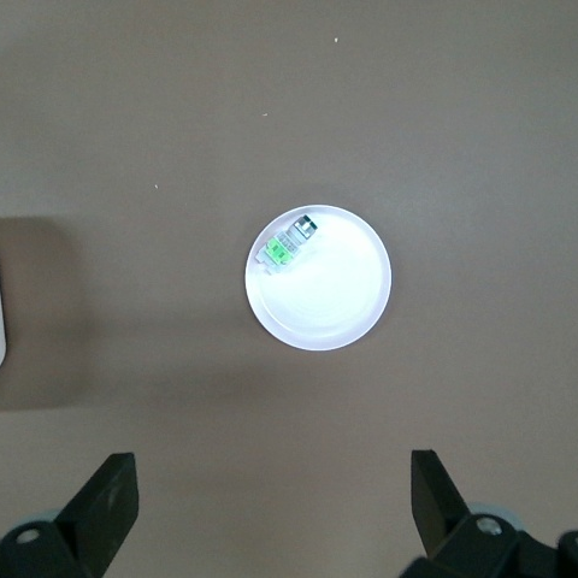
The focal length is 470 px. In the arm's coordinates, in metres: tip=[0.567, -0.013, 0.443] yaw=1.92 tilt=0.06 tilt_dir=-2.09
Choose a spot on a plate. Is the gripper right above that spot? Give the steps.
Plate: pixel (328, 298)
Where the gripper would land: (307, 313)
Error right in the picture ≈ 0.026 m
Error up in the picture ≈ 0.020 m
Picture right, in the arm's axes = (cos(yaw), sin(yaw)) = (cos(1.92), sin(1.92)) = (-0.342, 0.940)
Picture up, in the arm's axes = (-sin(yaw), cos(yaw)) = (-0.940, -0.342)
Move = error right × picture right + error up × picture up = 0.026 × (-0.342, 0.940) + 0.020 × (-0.940, -0.342) = (-0.028, 0.018) m
Goal = tip + move = (0.567, -0.013) + (-0.028, 0.018) = (0.539, 0.005) m
Length of the move = √((-0.028)² + 0.018²) = 0.033 m
Lined up (within 0.02 m)? 0.033 ≥ 0.02, so no
